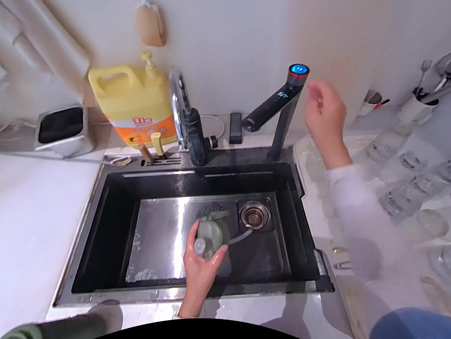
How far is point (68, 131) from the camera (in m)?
0.637
